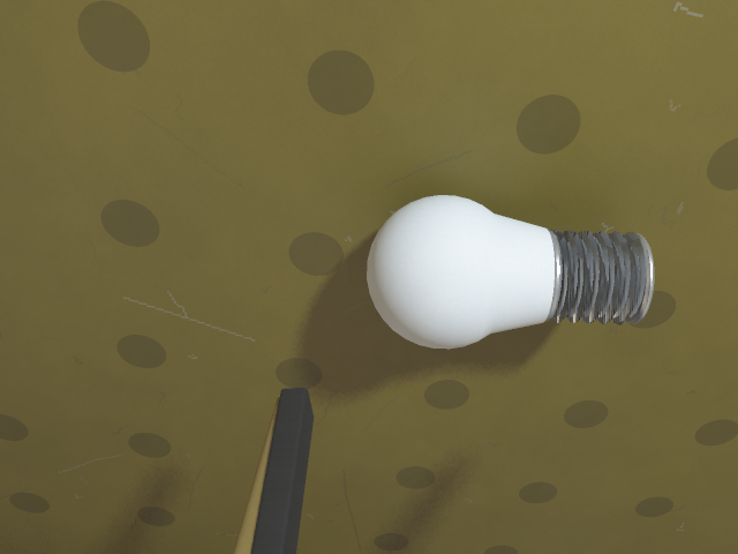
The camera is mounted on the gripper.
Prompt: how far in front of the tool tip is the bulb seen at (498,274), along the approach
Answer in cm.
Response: 3.3 centimetres

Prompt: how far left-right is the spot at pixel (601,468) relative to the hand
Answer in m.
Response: 0.057 metres to the right

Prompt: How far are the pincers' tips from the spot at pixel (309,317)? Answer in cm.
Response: 9.7 centimetres

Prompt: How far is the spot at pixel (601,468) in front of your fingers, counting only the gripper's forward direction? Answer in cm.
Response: 6.1 centimetres

